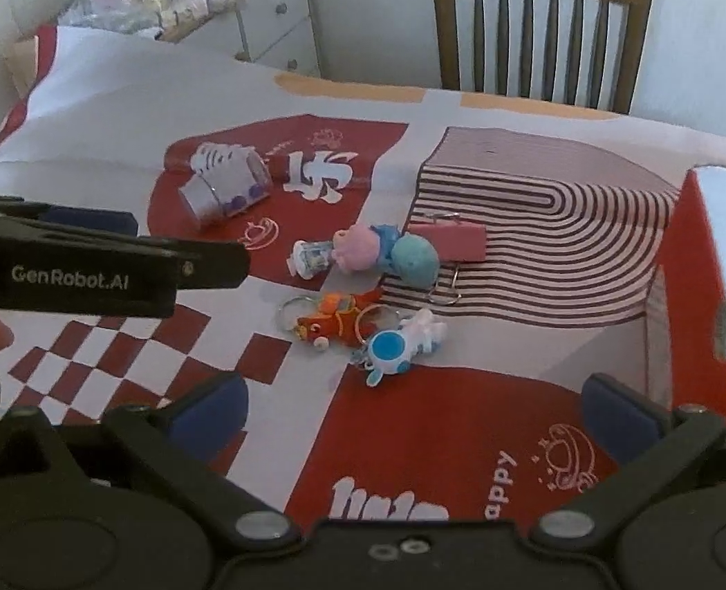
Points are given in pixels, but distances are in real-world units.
Quick check: how far is the spot at pixel (320, 438) from the spot at pixel (708, 308)? -> Approximately 200 mm
Quick check: how far is the spot at pixel (486, 476) from the spot at pixel (617, 177)? -> Approximately 261 mm
Quick check: how far is the spot at pixel (307, 368) from the spot at pixel (406, 547)? -> Approximately 248 mm
